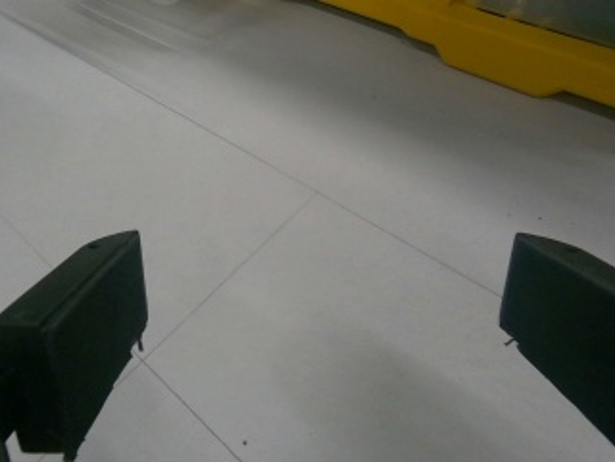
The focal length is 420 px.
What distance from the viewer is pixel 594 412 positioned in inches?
2.69

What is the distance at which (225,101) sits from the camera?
0.22m

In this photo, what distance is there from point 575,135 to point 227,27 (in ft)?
0.66

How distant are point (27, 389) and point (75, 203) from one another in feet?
0.45

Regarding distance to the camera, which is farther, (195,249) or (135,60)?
(135,60)

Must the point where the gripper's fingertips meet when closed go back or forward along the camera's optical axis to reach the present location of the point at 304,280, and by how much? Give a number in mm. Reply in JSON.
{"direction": "forward", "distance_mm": 41}

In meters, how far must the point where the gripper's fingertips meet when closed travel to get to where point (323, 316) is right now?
0.04

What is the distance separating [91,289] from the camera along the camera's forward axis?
0.226 ft

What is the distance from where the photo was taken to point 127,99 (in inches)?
8.69

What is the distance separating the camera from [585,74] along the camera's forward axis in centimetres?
18.7

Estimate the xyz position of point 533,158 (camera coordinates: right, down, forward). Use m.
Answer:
(0.098, -0.031, 0.186)

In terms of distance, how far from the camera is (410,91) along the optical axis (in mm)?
216

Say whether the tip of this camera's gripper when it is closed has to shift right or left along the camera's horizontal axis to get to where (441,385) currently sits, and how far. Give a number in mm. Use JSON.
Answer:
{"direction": "right", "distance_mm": 39}

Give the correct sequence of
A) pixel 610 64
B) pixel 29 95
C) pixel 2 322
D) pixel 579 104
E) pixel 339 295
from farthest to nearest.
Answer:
pixel 29 95
pixel 579 104
pixel 610 64
pixel 339 295
pixel 2 322

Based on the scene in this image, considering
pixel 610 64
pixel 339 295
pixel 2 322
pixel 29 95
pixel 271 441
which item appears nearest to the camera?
pixel 2 322

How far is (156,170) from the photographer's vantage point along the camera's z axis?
189 mm

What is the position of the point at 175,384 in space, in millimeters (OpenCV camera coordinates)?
(-43, 49, 133)

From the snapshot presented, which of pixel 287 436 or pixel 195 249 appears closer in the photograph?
pixel 287 436

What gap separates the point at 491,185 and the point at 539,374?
7.8cm

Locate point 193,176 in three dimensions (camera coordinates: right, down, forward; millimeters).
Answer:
(-52, -25, 186)

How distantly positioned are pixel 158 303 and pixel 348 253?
7.3cm

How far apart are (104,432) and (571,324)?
0.418 ft

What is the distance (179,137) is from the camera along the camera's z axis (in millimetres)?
201

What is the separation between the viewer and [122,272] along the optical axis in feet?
0.25

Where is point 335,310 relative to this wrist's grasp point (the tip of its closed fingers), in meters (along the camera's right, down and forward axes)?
(0.007, 0.021, 0.034)

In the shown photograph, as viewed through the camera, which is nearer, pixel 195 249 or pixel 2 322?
pixel 2 322

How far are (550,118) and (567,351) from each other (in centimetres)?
16.3
